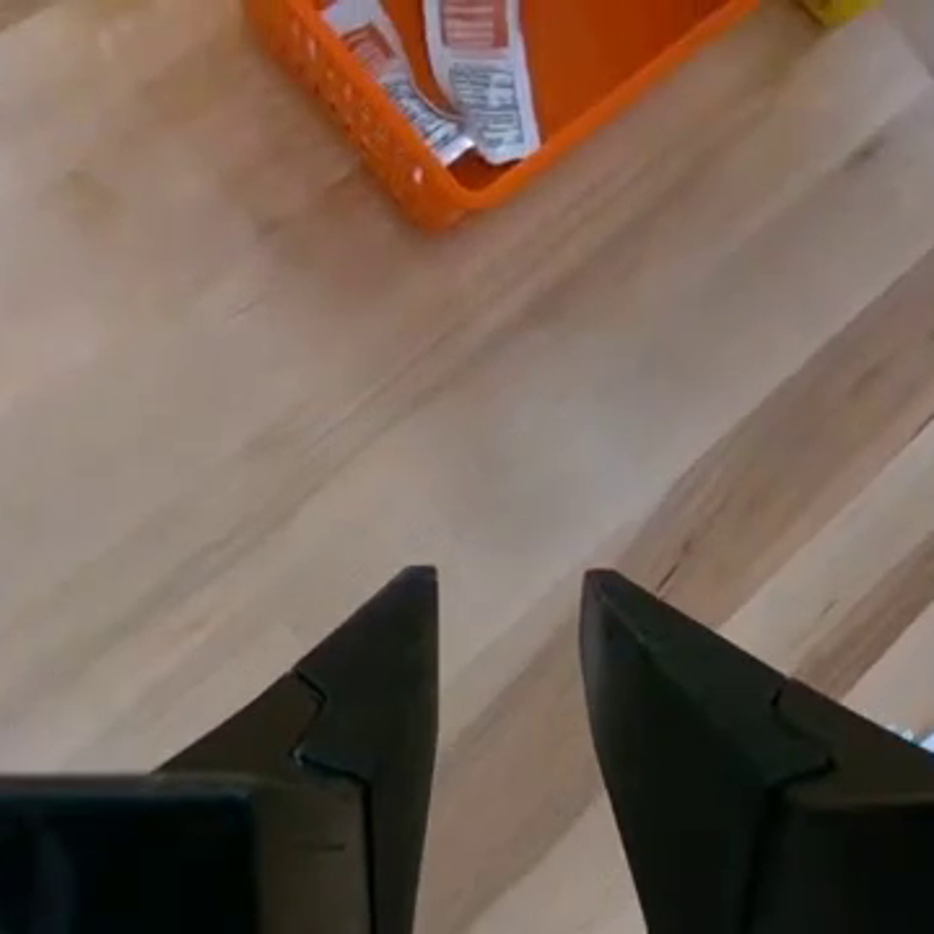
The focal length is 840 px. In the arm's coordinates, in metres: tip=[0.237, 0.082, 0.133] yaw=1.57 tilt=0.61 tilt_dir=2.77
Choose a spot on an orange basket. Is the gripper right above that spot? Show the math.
Orange basket: at (603, 42)
Where the gripper would land: (354, 641)
Gap right in the picture ~ 0.076 m
Gap up in the picture ~ 0.192 m
Picture right, in the arm's axes = (cos(yaw), sin(yaw)) = (cos(1.57), sin(1.57)) = (0.001, 1.000)
Picture up, in the arm's axes = (-sin(yaw), cos(yaw)) = (-1.000, 0.001)
Move = gap right * picture right + gap up * picture up = 0.076 * (0.001, 1.000) + 0.192 * (-1.000, 0.001) = (-0.192, 0.076) m
Goal = tip + move = (0.237, 0.082) + (-0.192, 0.076) = (0.045, 0.158) m
Distance to move = sqrt((-0.192)**2 + 0.076**2) = 0.206 m
Lined up (within 0.02 m)? 0.206 >= 0.02, so no
